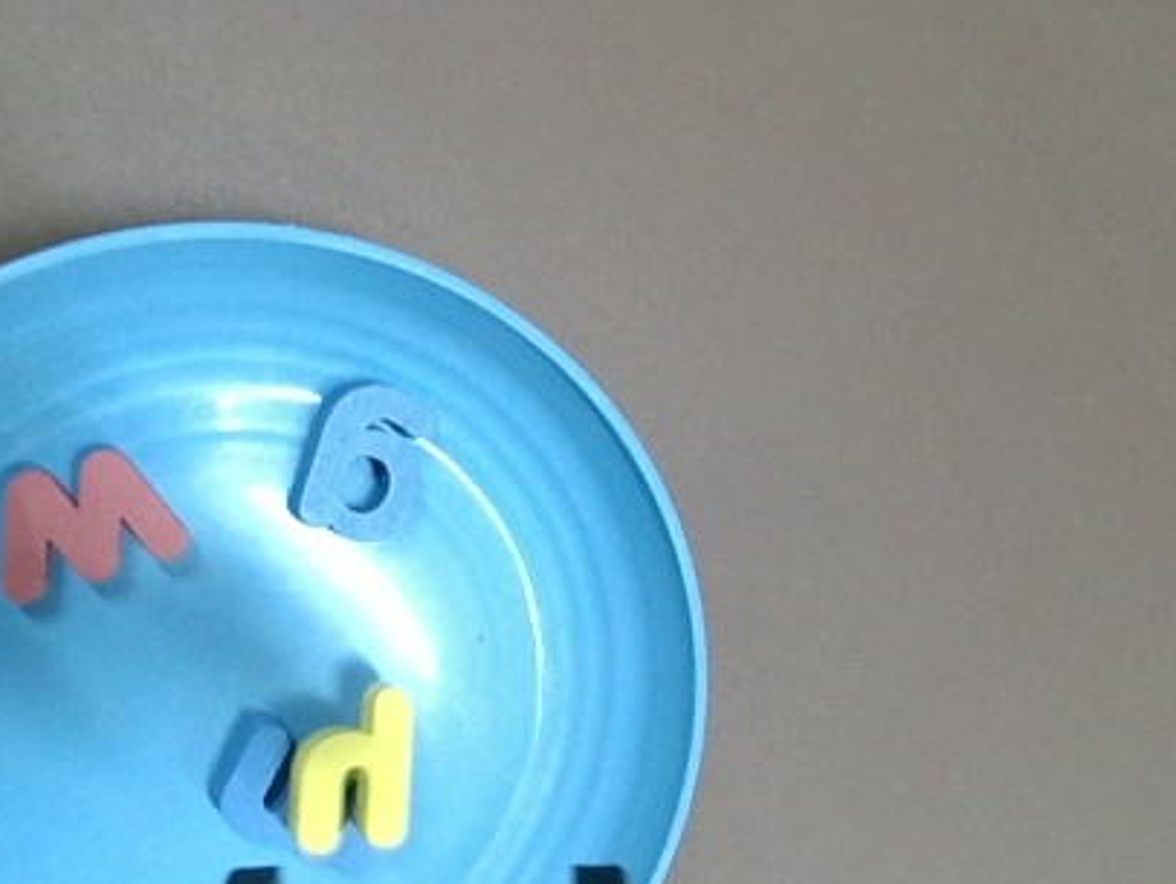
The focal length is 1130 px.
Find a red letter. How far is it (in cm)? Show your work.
Position in the image: (47, 520)
Endpoints: (5, 544), (156, 496)
Span in the image = √((156 - 5)² + (544 - 496)²) = 158 px
Real span ≈ 2.9 cm
Distance = focal length · real span / span in the image = 1130 · 2.9 / 158 = 20.7 cm
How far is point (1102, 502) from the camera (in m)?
0.312
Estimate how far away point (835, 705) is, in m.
0.291
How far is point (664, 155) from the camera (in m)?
0.252
